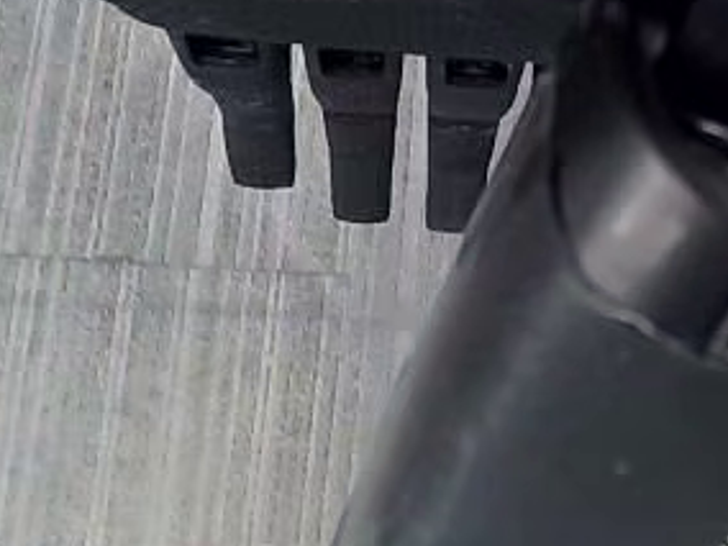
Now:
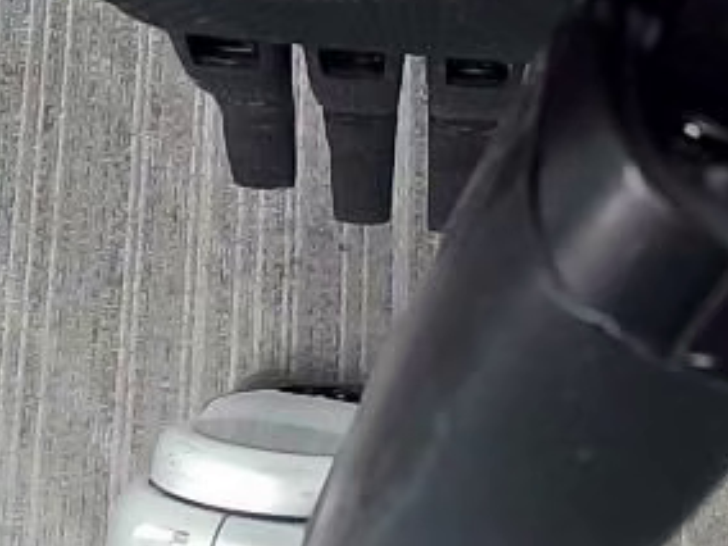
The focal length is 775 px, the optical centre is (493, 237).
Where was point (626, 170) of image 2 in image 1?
moved
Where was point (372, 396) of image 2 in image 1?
on the gripper
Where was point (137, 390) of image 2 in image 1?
hidden
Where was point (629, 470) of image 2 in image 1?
on the gripper
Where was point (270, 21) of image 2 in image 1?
on the gripper
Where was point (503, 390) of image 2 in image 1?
on the gripper
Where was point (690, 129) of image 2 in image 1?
on the gripper
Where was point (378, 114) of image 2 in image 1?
on the gripper
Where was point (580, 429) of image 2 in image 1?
on the gripper
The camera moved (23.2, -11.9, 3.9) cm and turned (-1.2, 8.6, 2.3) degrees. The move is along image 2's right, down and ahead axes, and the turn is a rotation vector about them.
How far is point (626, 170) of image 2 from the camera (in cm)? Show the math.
Same point in image 1: it moved, so can't triangulate
Depth ≈ 5.2 cm
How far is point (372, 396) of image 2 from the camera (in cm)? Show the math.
Same point in image 1: it moves with the camera, so can't triangulate
Depth ≈ 7.8 cm
